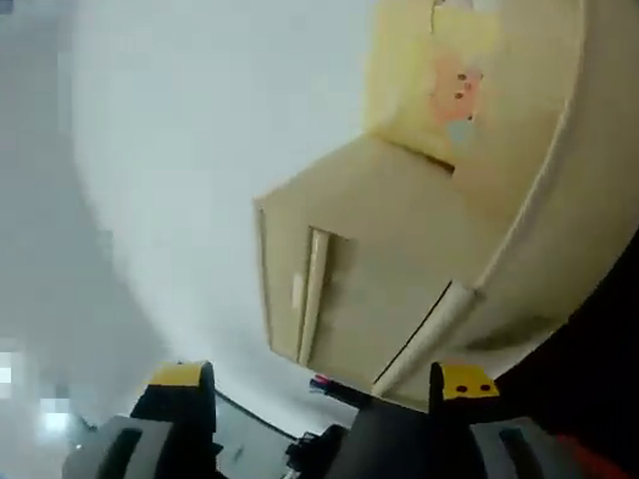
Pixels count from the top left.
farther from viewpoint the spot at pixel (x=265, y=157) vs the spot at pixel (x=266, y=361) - The spot at pixel (x=266, y=361)
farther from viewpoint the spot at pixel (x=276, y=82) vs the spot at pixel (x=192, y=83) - The spot at pixel (x=192, y=83)
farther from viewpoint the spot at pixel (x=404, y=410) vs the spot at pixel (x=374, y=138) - The spot at pixel (x=404, y=410)
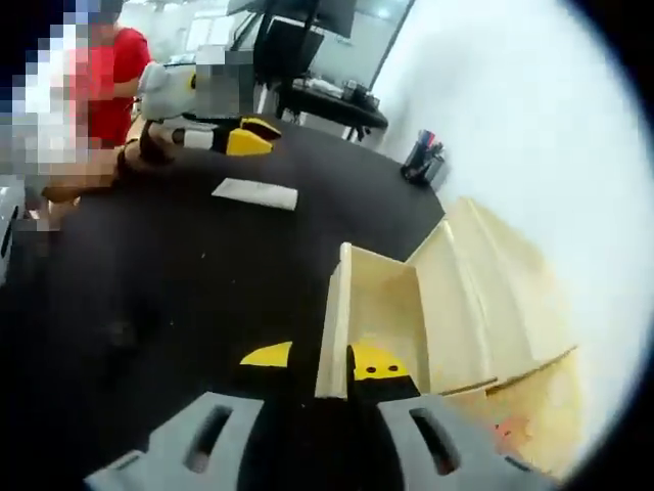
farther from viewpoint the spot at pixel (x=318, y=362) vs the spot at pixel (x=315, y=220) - The spot at pixel (x=315, y=220)
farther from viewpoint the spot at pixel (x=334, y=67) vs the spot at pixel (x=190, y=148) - The spot at pixel (x=334, y=67)
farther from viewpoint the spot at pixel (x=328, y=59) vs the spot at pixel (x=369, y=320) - The spot at pixel (x=328, y=59)
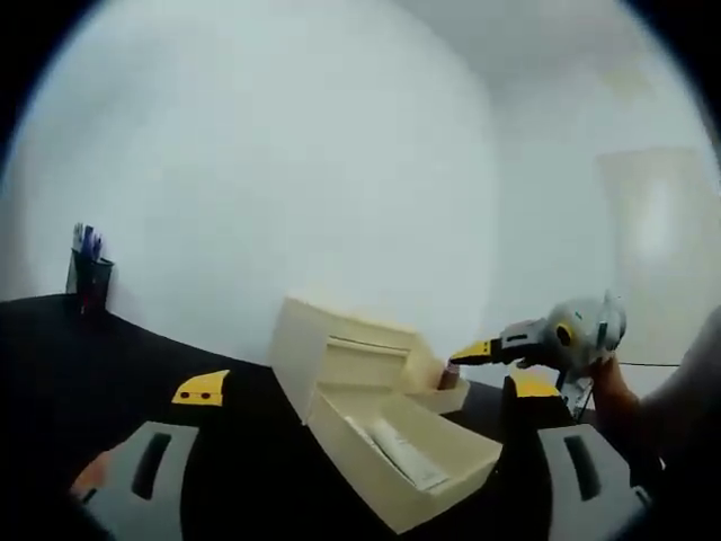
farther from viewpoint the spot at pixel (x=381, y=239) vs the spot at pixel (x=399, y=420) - The spot at pixel (x=381, y=239)
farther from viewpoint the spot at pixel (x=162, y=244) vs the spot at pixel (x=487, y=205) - The spot at pixel (x=487, y=205)
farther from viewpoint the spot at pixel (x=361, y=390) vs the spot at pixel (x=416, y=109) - The spot at pixel (x=416, y=109)
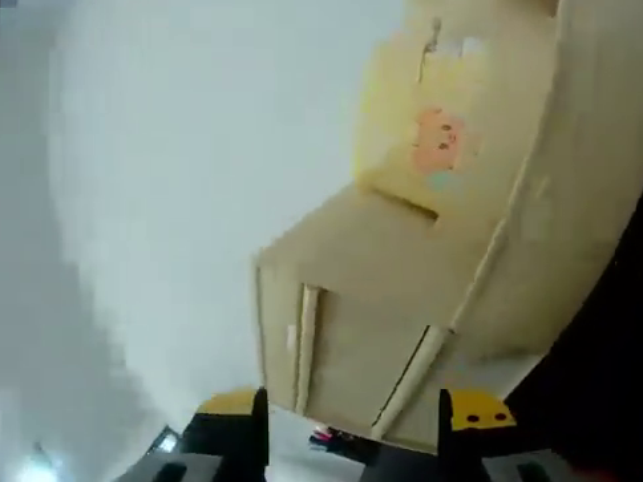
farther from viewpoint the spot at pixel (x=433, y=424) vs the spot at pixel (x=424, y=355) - The spot at pixel (x=433, y=424)
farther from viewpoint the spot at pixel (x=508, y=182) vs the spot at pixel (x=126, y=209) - The spot at pixel (x=126, y=209)
